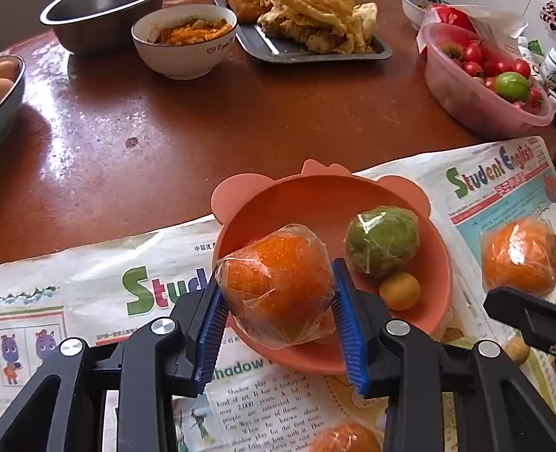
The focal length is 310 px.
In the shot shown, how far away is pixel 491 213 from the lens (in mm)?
257

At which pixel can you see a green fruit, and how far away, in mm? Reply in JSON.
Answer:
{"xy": [382, 240], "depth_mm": 183}

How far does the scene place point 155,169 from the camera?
0.238 meters

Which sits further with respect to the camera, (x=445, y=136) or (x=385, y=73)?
(x=385, y=73)

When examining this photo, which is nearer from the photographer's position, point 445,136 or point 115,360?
point 115,360

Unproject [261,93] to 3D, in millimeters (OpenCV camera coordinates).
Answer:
(-18, -136, 301)

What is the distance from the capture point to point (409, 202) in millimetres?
217

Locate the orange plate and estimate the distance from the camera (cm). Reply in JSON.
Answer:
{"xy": [320, 195], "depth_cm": 22.2}

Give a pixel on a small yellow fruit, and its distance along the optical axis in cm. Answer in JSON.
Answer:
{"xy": [400, 289], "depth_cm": 18.6}

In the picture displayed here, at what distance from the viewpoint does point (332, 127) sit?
287 millimetres

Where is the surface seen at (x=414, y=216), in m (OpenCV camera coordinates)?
(0.093, -0.005, 0.200)

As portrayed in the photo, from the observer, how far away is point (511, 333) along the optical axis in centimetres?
19.7

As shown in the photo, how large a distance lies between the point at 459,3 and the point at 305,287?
105.8cm

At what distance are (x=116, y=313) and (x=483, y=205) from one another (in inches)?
12.66

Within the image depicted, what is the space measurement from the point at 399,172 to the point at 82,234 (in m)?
0.268

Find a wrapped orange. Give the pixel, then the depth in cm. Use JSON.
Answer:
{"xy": [276, 284], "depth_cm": 9.2}

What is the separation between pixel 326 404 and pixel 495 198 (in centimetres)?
25.5

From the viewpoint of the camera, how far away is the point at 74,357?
6.3 cm

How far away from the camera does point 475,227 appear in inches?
9.68

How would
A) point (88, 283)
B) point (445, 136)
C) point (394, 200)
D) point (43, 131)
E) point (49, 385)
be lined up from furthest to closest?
point (445, 136), point (43, 131), point (394, 200), point (88, 283), point (49, 385)

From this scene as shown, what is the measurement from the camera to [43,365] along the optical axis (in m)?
0.058
